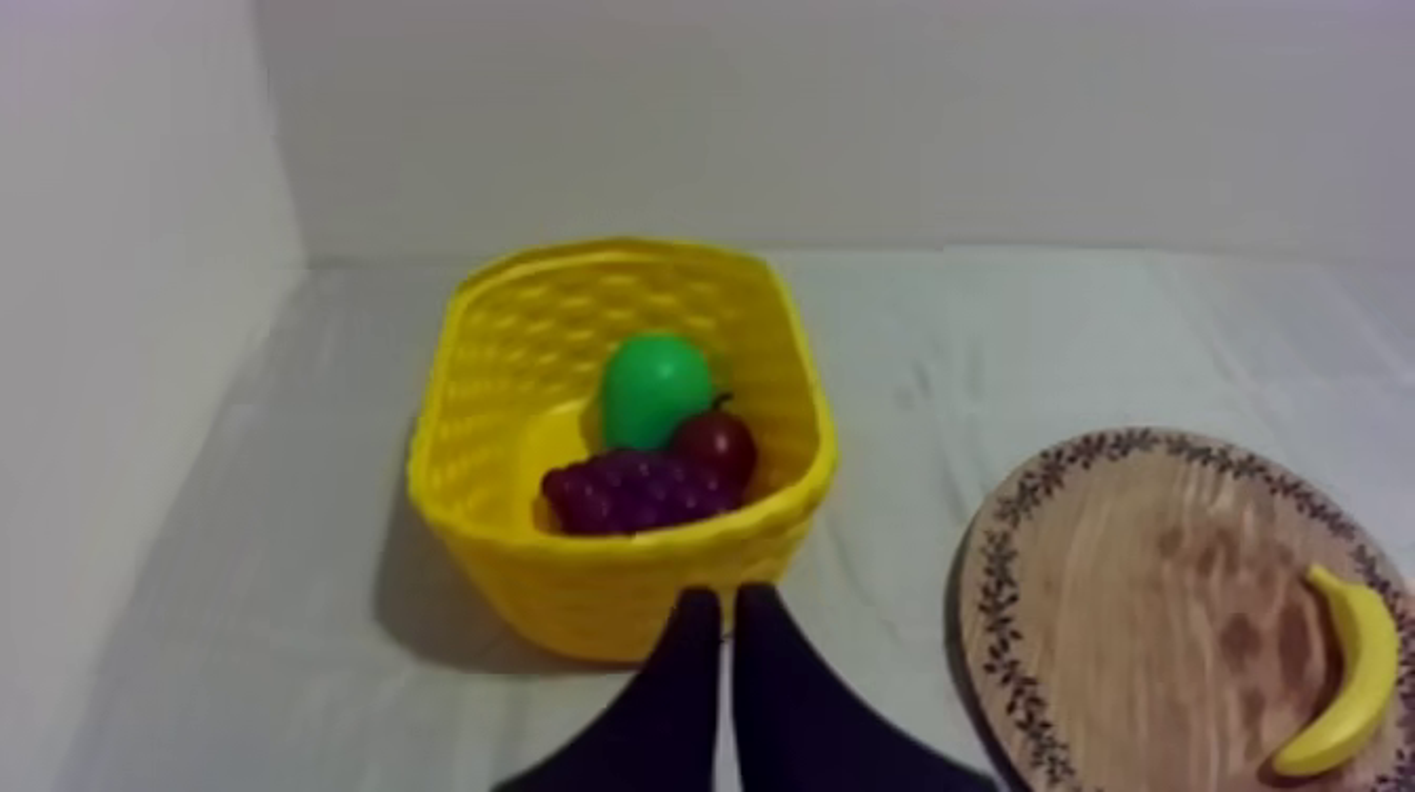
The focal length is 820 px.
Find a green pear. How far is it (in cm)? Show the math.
Location: (655, 386)
Endpoints: (601, 391), (716, 391)
Size in pixels = 716 − 601 = 115 px
True size ≈ 6.7 cm
Distance = focal length × true size ÷ size in pixels = 820 × 6.7 ÷ 115 = 47.8 cm
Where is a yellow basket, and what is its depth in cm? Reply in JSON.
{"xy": [529, 380], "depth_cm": 49.8}
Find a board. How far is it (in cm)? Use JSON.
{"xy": [1138, 571], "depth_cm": 40.0}
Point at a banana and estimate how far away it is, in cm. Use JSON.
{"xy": [1365, 670], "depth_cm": 30.2}
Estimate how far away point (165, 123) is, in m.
0.45
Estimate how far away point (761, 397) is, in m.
0.45
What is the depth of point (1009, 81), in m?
0.61
